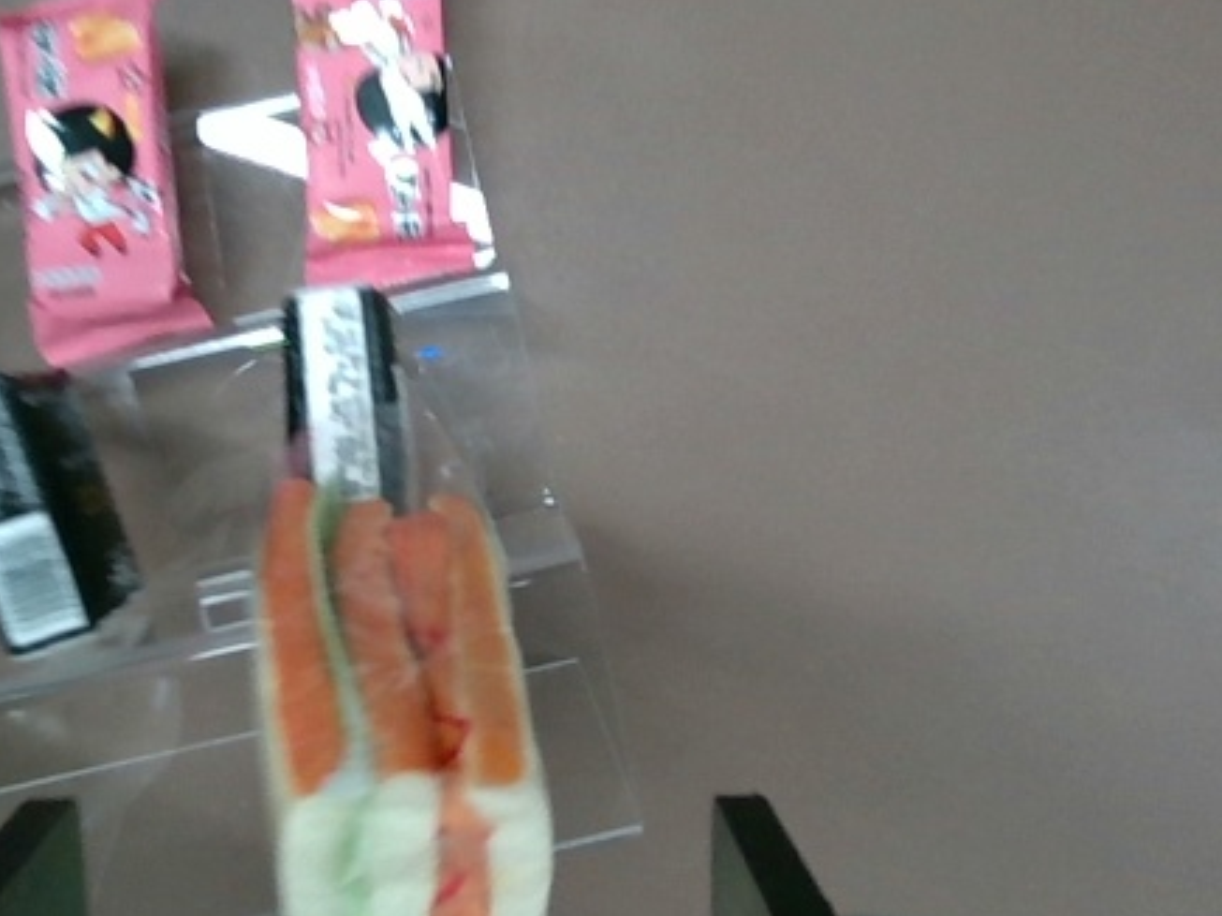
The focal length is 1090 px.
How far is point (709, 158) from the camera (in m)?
0.421
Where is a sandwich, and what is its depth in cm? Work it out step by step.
Pixel: (397, 743)
Edge pixels: (270, 783), (539, 756)
Span in the image = √((539 - 270)² + (783 - 756)²) = 270 px
Actual span ≈ 4.6 cm
Depth = focal length · actual span / span in the image = 1090 · 4.6 / 270 = 18.6 cm
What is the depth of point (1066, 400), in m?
0.429
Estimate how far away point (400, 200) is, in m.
0.358
